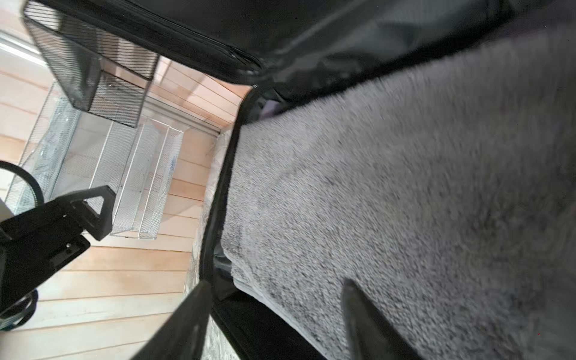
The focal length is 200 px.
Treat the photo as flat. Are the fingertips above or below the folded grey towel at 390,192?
The fingertips appear below the folded grey towel at 390,192 in the photo.
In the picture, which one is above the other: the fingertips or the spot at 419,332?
In the picture, the fingertips are above the spot at 419,332.
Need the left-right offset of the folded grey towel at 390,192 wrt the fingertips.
8.5 centimetres right, more or less.
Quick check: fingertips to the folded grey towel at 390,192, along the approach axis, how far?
Close to 6.0 centimetres.
